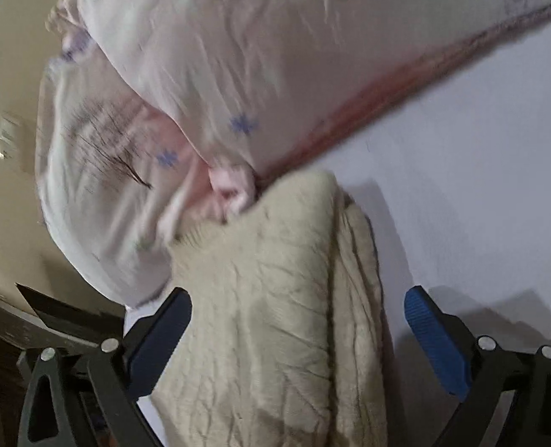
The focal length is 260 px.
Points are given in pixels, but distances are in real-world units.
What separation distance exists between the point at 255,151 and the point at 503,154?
17.7cm

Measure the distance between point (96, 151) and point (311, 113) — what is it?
0.776 ft

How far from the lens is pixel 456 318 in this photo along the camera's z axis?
0.07 metres

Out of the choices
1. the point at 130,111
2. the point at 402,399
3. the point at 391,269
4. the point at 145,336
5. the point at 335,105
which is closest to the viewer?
the point at 145,336

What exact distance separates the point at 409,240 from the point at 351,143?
9.9 centimetres

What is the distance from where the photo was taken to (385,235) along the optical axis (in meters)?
0.14

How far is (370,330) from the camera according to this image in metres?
0.11

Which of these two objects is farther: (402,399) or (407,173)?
(407,173)

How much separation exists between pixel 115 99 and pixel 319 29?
222 mm

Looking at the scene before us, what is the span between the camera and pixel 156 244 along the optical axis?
30.3cm

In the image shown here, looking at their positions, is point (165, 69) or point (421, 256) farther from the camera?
point (165, 69)

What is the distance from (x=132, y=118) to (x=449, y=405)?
0.34 meters

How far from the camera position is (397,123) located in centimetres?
16.3

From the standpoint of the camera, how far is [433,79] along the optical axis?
5.51 inches

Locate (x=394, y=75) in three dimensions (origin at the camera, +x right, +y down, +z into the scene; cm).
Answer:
(7.8, -10.0, 13.9)

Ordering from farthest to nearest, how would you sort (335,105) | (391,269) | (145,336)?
(335,105) > (391,269) > (145,336)

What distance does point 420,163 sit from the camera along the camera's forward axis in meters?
0.14

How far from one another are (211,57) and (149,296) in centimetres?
40.5

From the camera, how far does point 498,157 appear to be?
0.10 meters

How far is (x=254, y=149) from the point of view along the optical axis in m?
0.20

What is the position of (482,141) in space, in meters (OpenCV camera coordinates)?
(0.117, -0.048, 0.107)

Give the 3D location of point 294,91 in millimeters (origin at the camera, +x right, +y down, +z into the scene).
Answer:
(11, -86, 152)

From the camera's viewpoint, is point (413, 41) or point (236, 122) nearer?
point (413, 41)
